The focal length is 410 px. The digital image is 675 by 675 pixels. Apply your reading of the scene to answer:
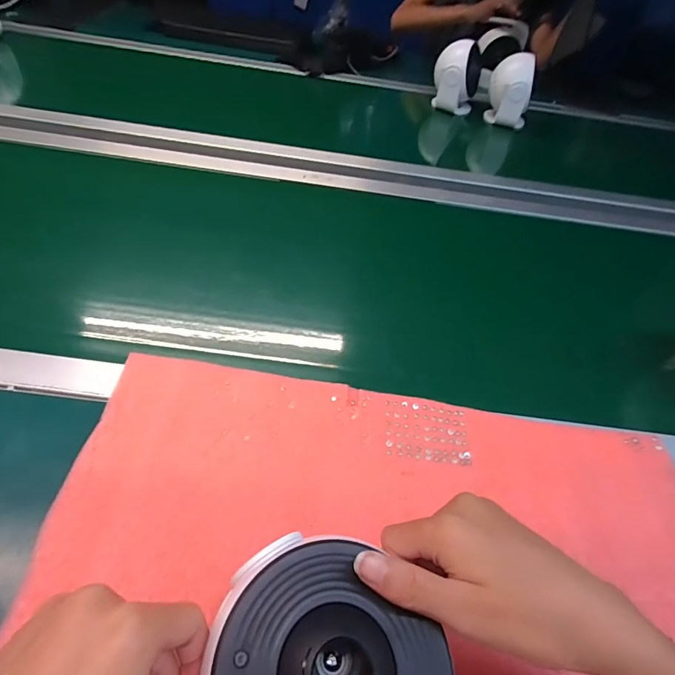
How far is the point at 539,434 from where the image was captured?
0.400 metres

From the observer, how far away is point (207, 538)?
0.312m

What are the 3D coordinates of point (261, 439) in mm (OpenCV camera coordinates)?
(-67, 90, 366)

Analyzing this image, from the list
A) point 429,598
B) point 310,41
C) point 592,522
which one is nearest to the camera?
point 429,598

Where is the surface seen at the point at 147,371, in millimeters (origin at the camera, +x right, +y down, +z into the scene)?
(-180, 33, 392)

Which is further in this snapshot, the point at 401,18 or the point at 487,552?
the point at 401,18

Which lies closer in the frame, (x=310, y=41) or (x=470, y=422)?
(x=470, y=422)

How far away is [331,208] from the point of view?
915 mm

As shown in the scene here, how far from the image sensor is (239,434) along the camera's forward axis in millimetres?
368

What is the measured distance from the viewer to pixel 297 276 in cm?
97.0

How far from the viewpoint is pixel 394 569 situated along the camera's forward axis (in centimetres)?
19.2

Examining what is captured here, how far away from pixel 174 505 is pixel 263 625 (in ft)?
0.561

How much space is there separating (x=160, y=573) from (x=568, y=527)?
0.324 metres

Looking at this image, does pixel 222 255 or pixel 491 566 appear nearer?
pixel 491 566

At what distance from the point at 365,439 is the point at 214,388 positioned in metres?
0.151

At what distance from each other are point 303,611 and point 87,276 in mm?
743

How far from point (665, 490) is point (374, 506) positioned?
260 mm

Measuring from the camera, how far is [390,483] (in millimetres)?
351

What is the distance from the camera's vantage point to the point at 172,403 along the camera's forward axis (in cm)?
37.7

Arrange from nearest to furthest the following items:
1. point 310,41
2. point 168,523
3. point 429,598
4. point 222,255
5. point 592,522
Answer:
point 429,598
point 168,523
point 592,522
point 222,255
point 310,41

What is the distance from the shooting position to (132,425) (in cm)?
35.7

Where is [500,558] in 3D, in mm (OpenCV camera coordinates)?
(79, 107, 200)

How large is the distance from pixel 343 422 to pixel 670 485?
0.965 feet
